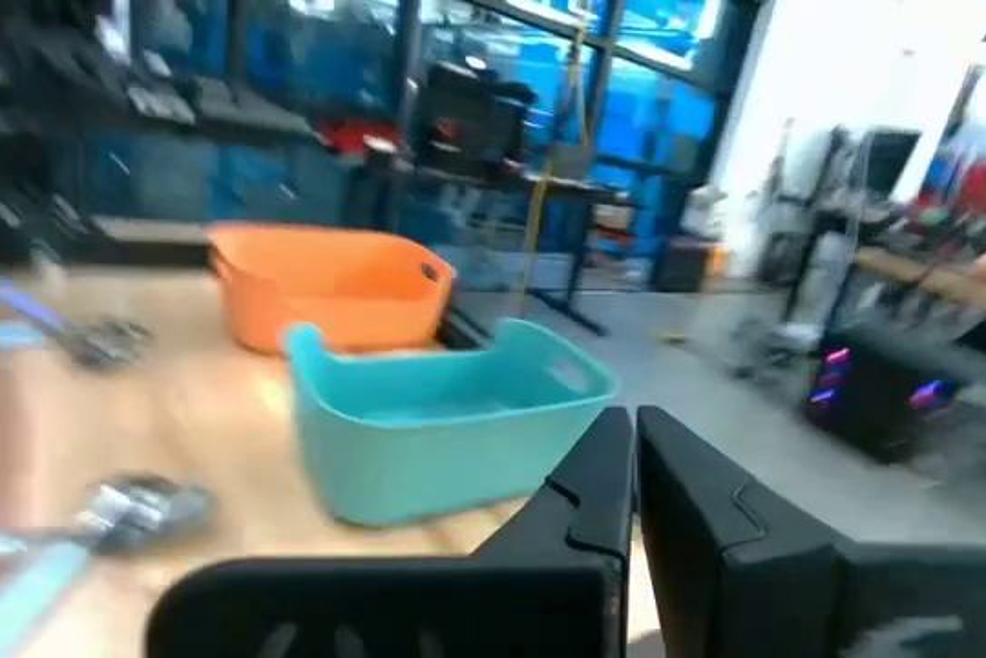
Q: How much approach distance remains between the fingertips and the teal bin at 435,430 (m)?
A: 0.178 meters.
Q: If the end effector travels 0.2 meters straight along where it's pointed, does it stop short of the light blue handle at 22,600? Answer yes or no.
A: No.
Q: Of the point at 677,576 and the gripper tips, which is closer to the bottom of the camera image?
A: The point at 677,576.
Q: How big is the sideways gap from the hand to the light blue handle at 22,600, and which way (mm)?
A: 254 millimeters left.
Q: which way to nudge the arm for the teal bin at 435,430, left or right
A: Left.
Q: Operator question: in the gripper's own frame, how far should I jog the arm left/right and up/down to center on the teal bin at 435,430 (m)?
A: 0.086 meters left, 0.103 meters down.
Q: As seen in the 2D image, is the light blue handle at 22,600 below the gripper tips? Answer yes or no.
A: Yes.
